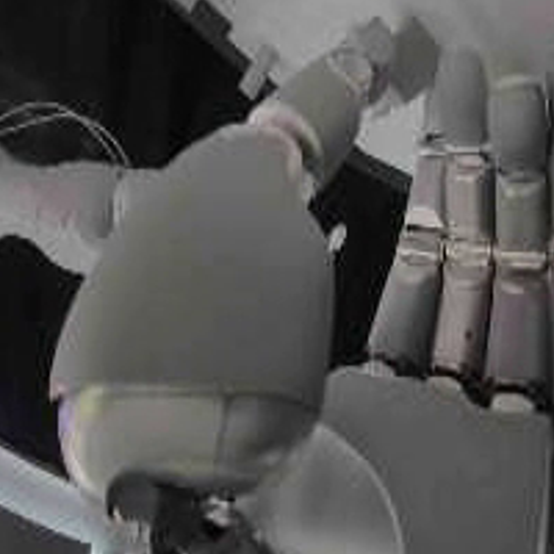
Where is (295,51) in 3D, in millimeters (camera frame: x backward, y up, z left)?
(-241, 123, -10)

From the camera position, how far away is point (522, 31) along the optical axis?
0.08 meters

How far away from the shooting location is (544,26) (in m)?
0.08

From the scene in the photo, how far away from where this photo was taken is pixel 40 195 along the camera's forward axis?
0.44 metres

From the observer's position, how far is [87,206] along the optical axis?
1.400ft

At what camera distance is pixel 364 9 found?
136 mm

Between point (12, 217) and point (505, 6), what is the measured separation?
1.827 ft

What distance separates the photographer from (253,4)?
229 millimetres

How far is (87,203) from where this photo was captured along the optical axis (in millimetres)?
427

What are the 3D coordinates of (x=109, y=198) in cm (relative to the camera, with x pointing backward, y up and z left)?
(-43.4, 6.6, 20.1)

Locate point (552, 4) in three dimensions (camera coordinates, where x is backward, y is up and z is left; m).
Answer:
(-0.068, 0.053, -0.069)

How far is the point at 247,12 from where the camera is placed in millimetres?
252

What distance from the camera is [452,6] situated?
0.10m
